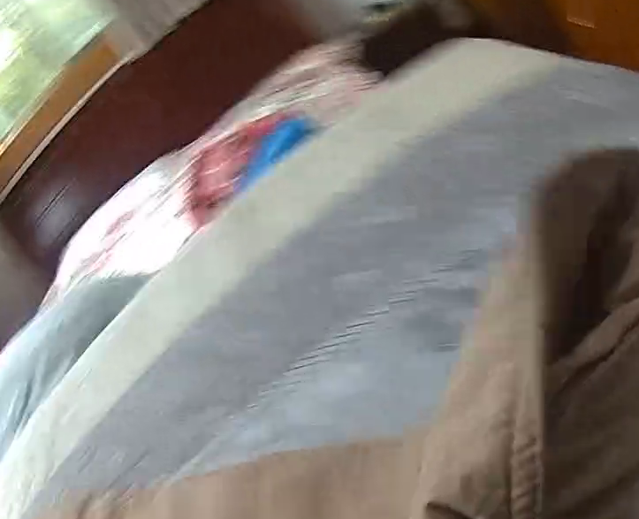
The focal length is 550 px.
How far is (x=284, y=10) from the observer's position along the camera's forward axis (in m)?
2.42

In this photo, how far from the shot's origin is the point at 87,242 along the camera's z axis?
234.3 cm

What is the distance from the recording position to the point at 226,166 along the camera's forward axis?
154.9 cm

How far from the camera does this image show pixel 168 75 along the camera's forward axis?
2.43 meters

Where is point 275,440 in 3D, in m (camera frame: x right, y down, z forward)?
(-0.027, 0.098, 0.290)

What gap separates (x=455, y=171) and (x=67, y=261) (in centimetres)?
240.9

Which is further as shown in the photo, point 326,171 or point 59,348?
point 59,348

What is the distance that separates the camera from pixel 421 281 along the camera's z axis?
301mm

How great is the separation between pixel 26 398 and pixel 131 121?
181.0 centimetres

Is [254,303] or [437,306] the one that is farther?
[254,303]

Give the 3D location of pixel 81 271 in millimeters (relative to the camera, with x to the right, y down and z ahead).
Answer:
(-1052, -3, 2227)

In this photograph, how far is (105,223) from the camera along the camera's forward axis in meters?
2.33

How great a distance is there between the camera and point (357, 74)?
183.1cm

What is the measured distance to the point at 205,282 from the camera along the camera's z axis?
504 millimetres

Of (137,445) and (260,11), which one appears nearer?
(137,445)

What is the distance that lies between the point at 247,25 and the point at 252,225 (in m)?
2.21

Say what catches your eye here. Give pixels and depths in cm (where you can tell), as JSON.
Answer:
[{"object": "dark headboard", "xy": [155, 110], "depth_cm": 248.2}, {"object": "wood-framed window", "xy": [4, 21]}]

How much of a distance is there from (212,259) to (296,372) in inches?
9.53
